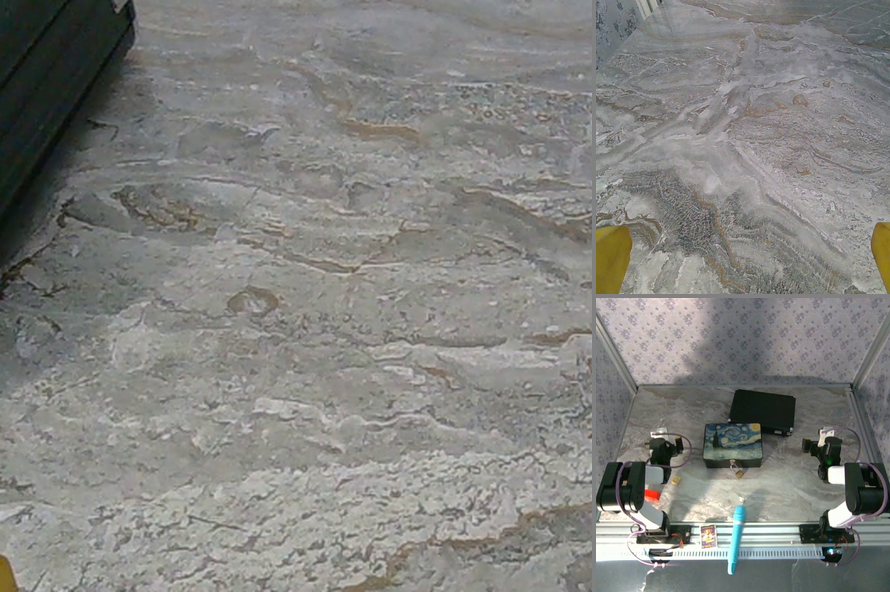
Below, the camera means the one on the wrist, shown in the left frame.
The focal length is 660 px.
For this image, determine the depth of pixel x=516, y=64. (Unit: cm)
27.3 cm.
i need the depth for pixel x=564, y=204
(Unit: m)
0.219 m.
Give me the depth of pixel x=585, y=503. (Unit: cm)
15.2 cm.
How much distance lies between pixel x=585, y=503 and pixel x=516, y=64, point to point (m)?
0.191 m.
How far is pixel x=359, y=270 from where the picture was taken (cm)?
20.3 cm.
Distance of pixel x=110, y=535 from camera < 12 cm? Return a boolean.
False
